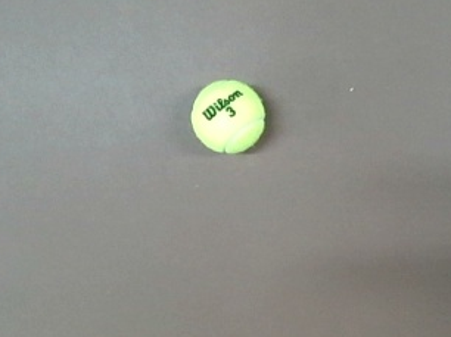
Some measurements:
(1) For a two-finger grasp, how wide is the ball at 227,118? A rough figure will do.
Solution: 7 cm
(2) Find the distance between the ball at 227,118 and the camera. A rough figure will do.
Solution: 51 cm
